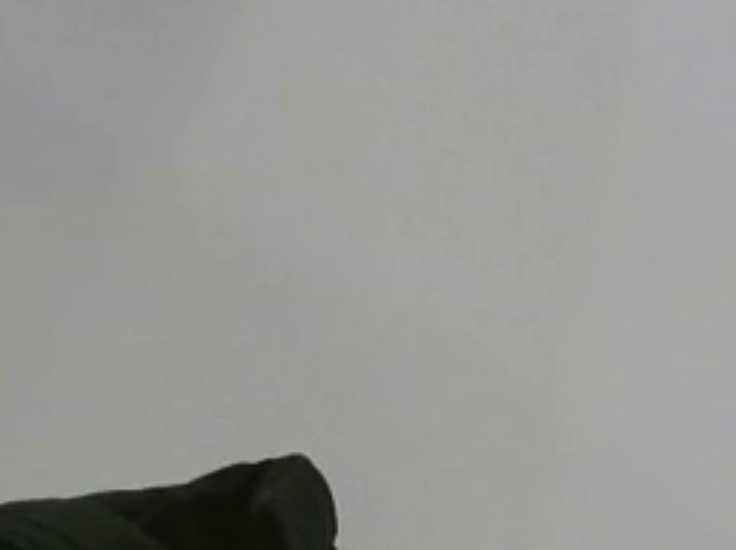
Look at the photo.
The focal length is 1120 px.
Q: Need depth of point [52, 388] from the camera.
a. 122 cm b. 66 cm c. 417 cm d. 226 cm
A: b
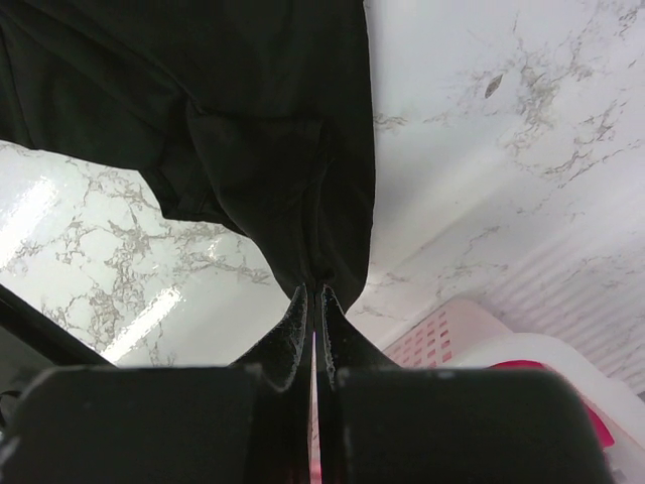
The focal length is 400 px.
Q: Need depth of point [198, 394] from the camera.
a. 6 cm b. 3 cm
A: b
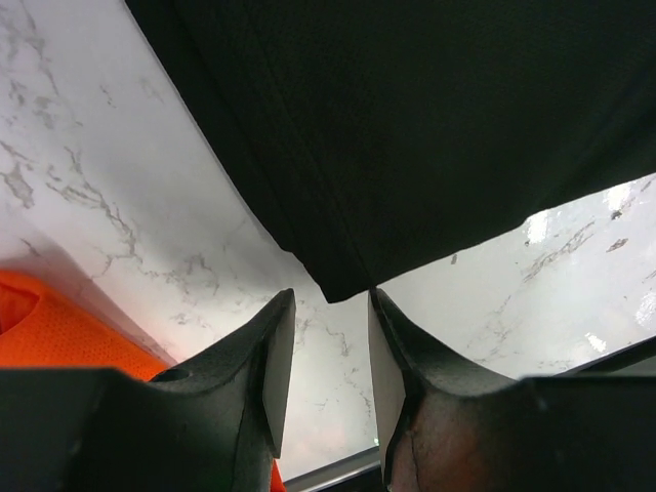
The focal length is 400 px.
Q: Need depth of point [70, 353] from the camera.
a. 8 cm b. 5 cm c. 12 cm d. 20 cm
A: c
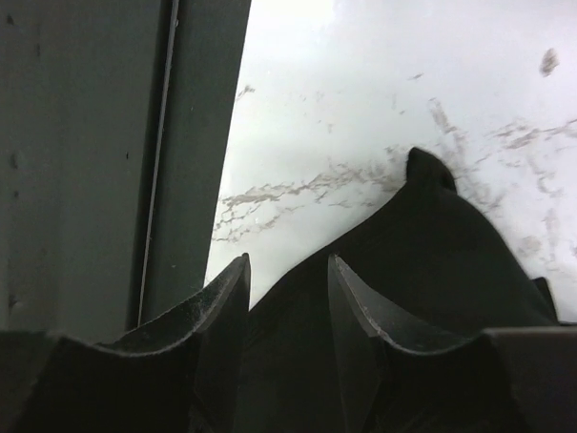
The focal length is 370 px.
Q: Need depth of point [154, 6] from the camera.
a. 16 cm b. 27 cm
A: a
